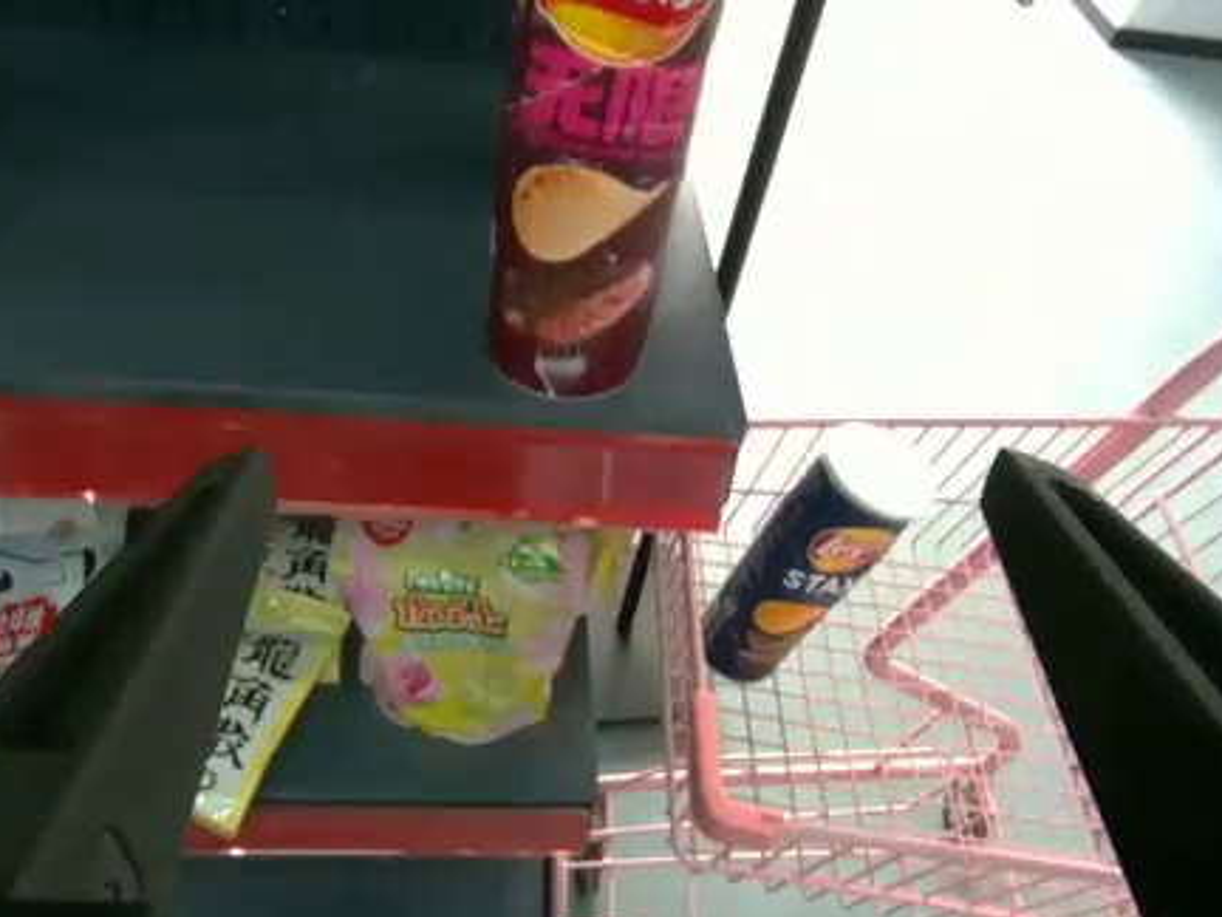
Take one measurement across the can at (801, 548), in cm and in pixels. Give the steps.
Real size ≈ 6.8 cm
Opposite edges: (769, 518), (848, 592)
Apparent size = √((848 - 769)² + (592 - 518)²) = 108 px
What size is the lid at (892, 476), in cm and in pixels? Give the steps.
Real size ≈ 6.9 cm
Opposite edges: (823, 442), (932, 496)
Apparent size = √((932 - 823)² + (496 - 442)²) = 122 px
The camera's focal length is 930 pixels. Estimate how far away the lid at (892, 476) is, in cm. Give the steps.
Distance = focal length × real size / apparent size = 930 × 6.9 / 122 = 52.6 cm
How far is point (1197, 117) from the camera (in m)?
2.677
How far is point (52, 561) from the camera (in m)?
0.708
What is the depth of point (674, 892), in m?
1.173
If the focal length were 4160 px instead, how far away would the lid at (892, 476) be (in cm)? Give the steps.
Distance = focal length × real size / apparent size = 4160 × 6.9 / 122 = 235.3 cm
